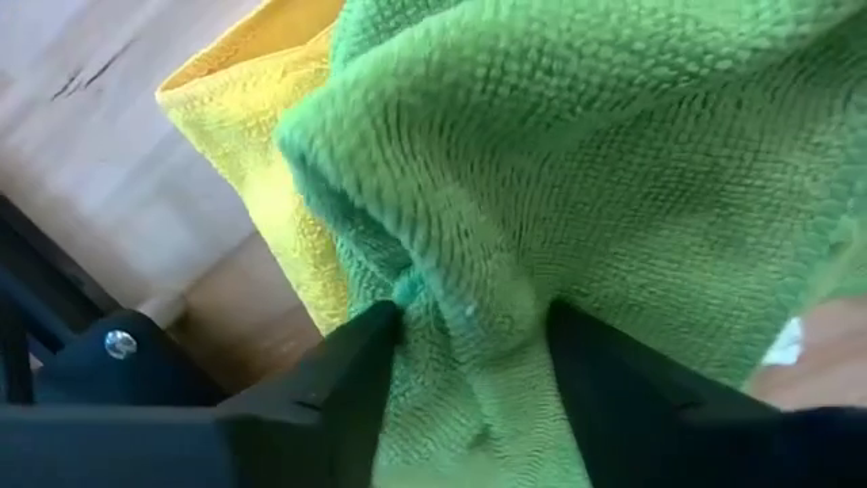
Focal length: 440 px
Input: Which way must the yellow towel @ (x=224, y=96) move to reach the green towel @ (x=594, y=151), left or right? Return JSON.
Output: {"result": "right"}
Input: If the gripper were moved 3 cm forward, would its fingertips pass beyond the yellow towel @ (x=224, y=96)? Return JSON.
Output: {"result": true}
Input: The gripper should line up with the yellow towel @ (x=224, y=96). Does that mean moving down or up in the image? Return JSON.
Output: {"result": "up"}
